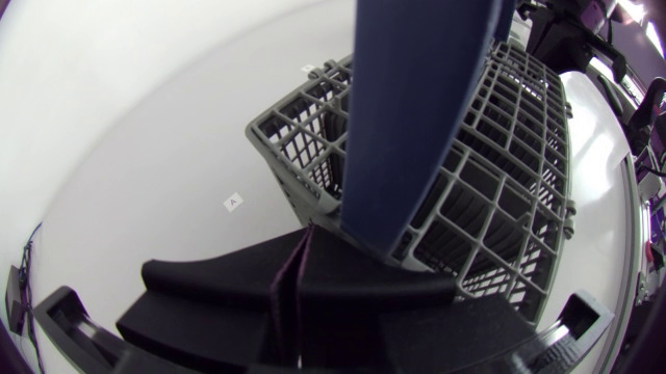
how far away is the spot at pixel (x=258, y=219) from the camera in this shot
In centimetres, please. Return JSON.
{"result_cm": 21.0}
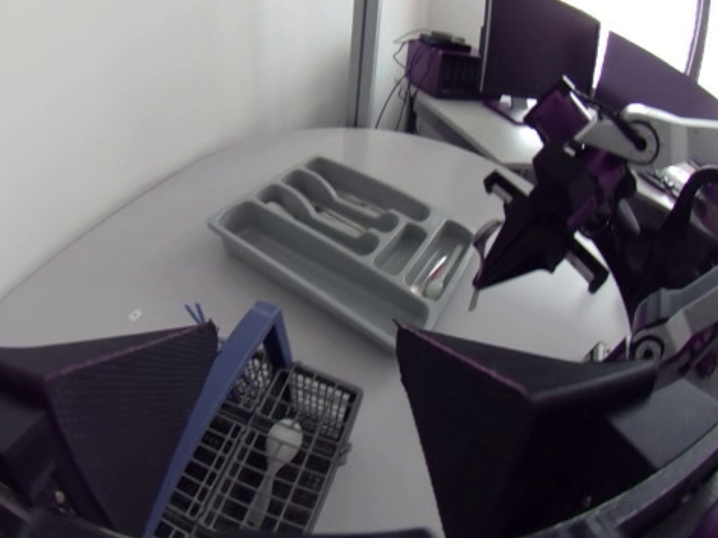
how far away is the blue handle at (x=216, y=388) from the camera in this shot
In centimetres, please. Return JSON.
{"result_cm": 15.8}
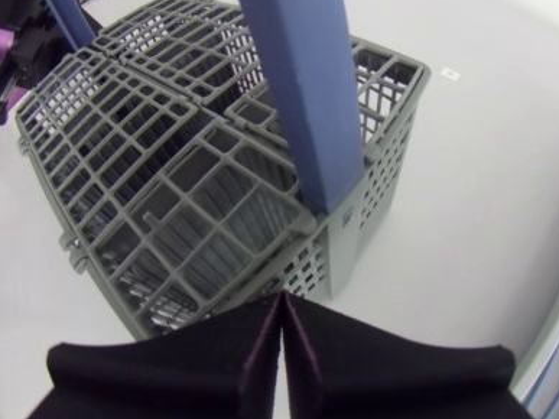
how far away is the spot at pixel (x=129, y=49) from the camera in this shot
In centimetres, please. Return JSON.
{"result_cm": 16.6}
